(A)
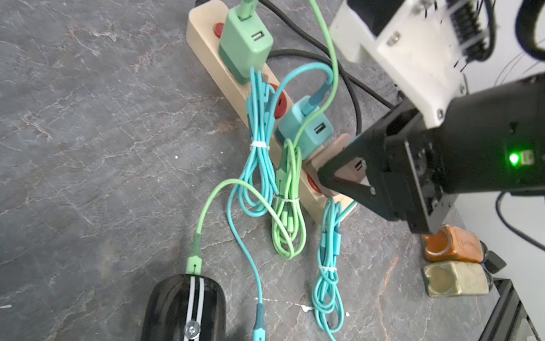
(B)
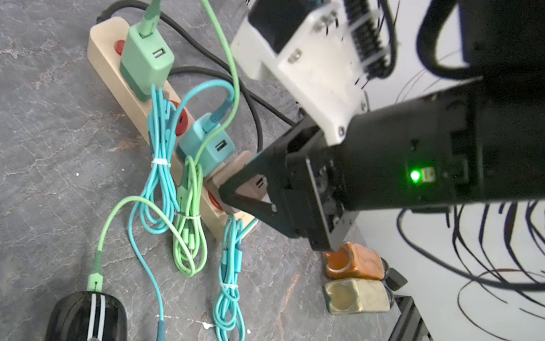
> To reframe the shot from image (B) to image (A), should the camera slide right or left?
Left.
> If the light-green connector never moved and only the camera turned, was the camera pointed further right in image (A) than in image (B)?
No.
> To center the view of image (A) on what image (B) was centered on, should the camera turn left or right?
Right.
